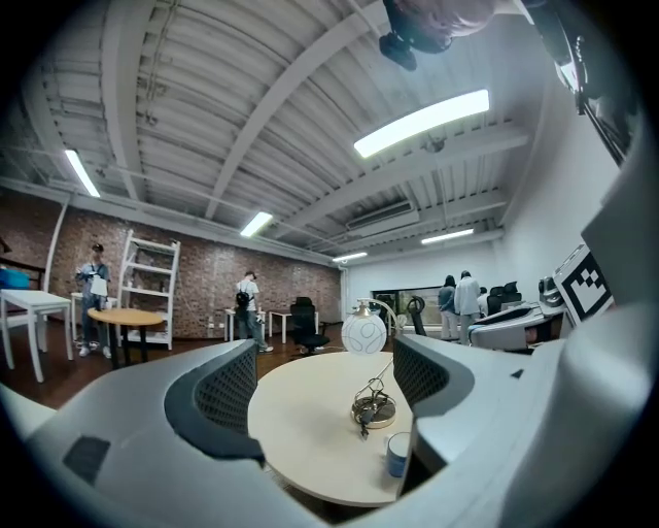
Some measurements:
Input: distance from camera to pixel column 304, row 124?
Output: 1.46 metres.
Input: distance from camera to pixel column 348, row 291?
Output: 6.51 metres.
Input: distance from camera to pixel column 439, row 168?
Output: 1.59 metres.
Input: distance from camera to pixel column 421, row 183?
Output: 2.36 metres.
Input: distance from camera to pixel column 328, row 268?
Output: 6.50 metres.
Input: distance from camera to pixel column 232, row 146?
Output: 1.62 metres.
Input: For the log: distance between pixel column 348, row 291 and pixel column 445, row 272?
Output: 3.75 metres.
